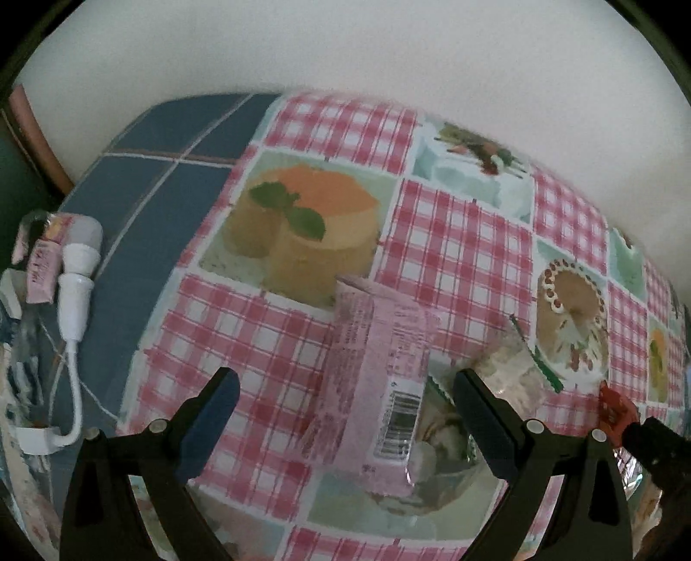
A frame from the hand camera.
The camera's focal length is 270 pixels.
The estimated depth of the spot at (500, 162) from the camera is 186 millimetres.
The estimated depth of the spot at (524, 324) from the camera is 157 millimetres.
The estimated depth of the spot at (276, 128) from the camera is 191 millimetres.
The estimated depth of the spot at (257, 213) from the camera is 176 millimetres.
The estimated depth of the spot at (181, 121) from the camera is 233 millimetres.
